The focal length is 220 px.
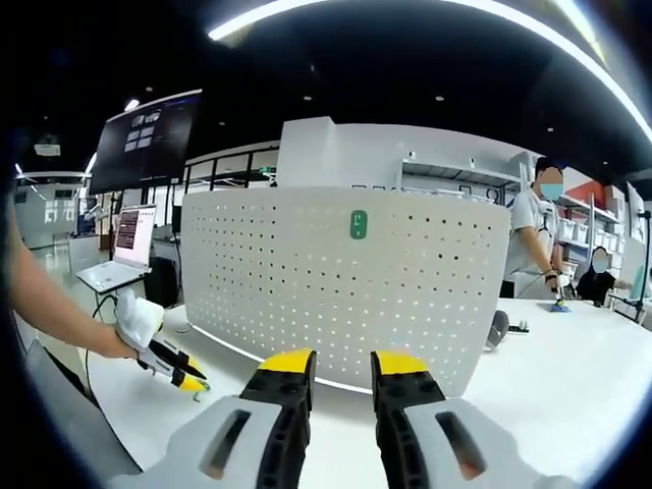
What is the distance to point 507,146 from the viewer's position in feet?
6.973

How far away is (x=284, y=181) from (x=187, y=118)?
244.4 centimetres

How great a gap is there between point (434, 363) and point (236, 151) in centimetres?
478.0

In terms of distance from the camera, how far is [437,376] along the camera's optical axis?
1.019 ft

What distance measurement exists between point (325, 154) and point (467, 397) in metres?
2.919

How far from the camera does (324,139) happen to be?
269.6cm

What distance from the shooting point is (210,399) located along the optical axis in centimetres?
26.3

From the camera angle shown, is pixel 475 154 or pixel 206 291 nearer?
pixel 206 291

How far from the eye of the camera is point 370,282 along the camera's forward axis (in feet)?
1.086

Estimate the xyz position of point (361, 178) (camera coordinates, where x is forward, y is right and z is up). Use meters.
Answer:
(2.770, 0.315, 0.955)

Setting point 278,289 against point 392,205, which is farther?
point 278,289

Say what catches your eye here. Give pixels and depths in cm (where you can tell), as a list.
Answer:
- wall screen [143,143]
- laptop [112,273]
- pegboard [336,285]: 34.8 cm

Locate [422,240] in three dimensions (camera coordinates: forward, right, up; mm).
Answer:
(302, 125, 14)

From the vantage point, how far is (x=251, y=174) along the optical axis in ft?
12.580

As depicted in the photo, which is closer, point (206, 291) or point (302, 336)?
point (302, 336)

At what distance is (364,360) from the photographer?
13.66 inches

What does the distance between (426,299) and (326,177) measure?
265.4cm

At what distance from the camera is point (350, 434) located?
0.804ft
